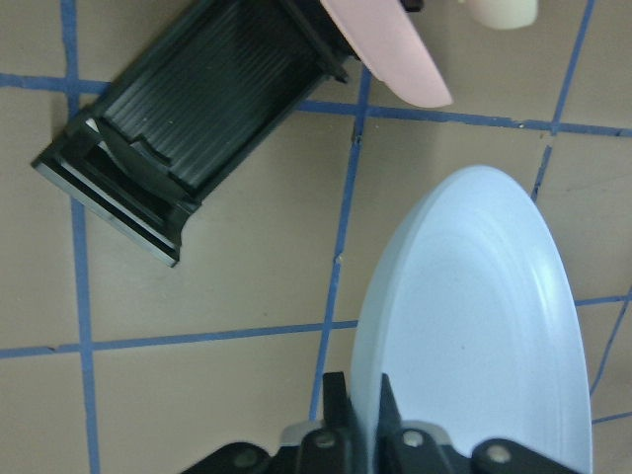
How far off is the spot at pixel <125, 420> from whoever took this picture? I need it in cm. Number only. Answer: 49.4
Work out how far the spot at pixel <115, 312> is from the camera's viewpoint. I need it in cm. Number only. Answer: 43.8
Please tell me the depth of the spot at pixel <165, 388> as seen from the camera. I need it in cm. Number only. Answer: 49.4
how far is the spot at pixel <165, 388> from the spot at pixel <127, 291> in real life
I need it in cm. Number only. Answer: 12.7
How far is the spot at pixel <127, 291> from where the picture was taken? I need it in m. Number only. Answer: 0.434
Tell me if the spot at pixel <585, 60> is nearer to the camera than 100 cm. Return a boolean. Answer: True
